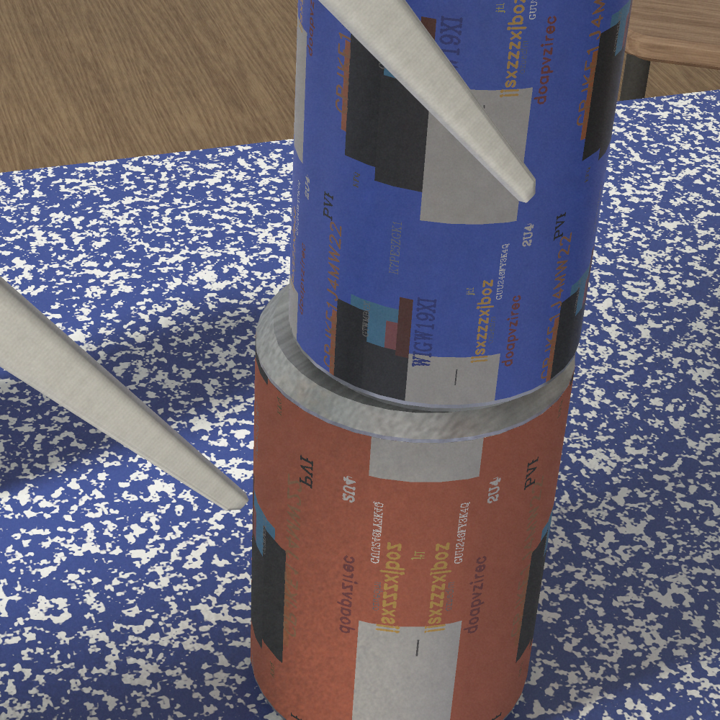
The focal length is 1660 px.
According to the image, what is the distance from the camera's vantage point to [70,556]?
0.473 meters

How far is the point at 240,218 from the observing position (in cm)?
62.9

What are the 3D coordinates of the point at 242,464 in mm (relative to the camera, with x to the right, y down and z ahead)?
(-36, 32, 510)

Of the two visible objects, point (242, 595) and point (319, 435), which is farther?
point (242, 595)

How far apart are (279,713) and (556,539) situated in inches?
4.31

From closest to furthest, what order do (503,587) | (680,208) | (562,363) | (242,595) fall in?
(562,363)
(503,587)
(242,595)
(680,208)

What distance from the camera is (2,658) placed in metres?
0.440

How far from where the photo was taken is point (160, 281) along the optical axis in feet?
1.939

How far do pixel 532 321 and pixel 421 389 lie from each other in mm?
27

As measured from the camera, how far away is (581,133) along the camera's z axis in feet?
1.057

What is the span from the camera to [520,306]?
33.9cm

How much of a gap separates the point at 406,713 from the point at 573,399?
17.1 cm

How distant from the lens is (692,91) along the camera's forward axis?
9.247 ft

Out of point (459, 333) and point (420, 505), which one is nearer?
point (459, 333)

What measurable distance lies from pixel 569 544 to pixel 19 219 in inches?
9.99

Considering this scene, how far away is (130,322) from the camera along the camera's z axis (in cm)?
56.9

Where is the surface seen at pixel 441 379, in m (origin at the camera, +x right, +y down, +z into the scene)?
(0.017, 0.004, 0.345)

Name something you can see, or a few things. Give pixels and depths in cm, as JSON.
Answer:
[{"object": "can", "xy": [394, 543], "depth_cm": 37.1}]
